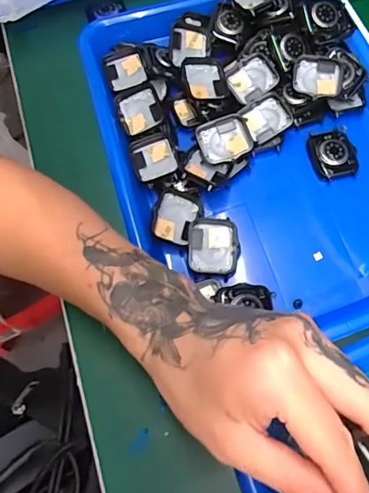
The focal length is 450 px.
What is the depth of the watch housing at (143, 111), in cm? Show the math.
Opposite edges: (118, 119), (162, 103)
Actual span ≈ 4.0 cm
Span in the image = sqrt((162 - 118)^2 + (119 - 103)^2) = 47 px
Distance = focal length * actual span / span in the image = 450 * 4.0 / 47 = 38.3 cm
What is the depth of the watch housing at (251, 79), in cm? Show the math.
Opposite edges: (228, 89), (274, 65)
Actual span ≈ 4.8 cm
Span in the image = sqrt((274 - 228)^2 + (89 - 65)^2) = 52 px
Distance = focal length * actual span / span in the image = 450 * 4.8 / 52 = 41.5 cm
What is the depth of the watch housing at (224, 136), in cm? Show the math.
Opposite edges: (200, 151), (247, 130)
Actual span ≈ 4.3 cm
Span in the image = sqrt((247 - 200)^2 + (151 - 130)^2) = 51 px
Distance = focal length * actual span / span in the image = 450 * 4.3 / 51 = 37.9 cm
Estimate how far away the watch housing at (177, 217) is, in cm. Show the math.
Opposite edges: (186, 193), (161, 240)
Actual span ≈ 4.2 cm
Span in the image = sqrt((186 - 161)^2 + (240 - 193)^2) = 53 px
Distance = focal length * actual span / span in the image = 450 * 4.2 / 53 = 35.7 cm
